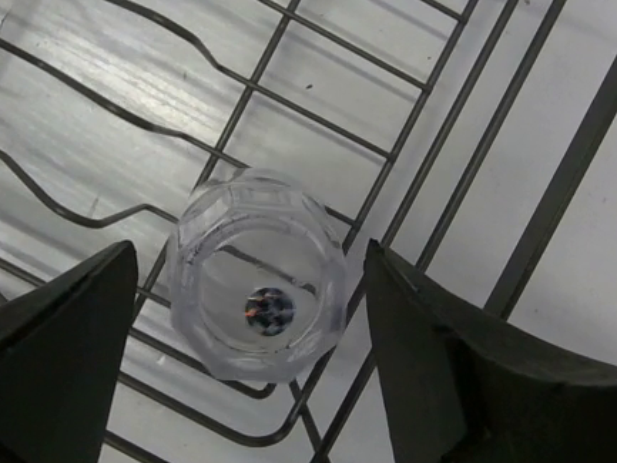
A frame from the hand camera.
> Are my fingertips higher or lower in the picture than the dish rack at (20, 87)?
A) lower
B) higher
A) lower
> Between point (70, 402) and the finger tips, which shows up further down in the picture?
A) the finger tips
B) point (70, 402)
B) point (70, 402)
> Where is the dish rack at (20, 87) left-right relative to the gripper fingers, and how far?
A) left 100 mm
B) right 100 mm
A) left 100 mm
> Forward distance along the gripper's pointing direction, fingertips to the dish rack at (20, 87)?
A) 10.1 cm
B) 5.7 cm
A) 10.1 cm
